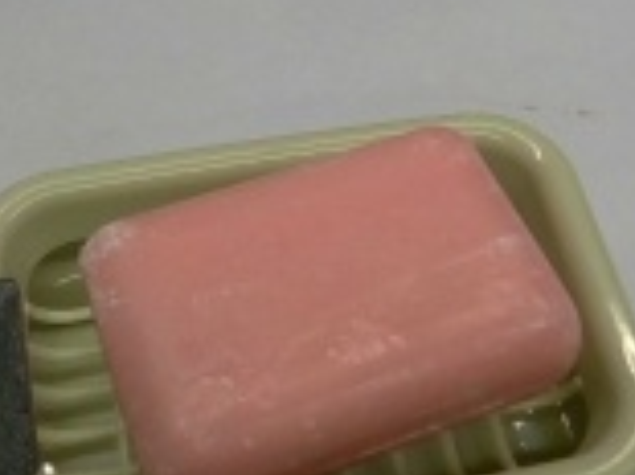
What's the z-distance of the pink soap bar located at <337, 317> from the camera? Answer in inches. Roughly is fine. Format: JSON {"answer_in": 6}
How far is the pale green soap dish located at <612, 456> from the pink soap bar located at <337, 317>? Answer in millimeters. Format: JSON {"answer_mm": 51}
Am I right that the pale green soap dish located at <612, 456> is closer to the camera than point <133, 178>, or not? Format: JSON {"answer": true}
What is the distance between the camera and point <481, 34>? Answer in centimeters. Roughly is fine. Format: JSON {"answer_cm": 24}
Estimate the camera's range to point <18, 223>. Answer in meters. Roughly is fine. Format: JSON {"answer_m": 0.17}
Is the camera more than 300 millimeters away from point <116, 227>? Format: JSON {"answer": false}
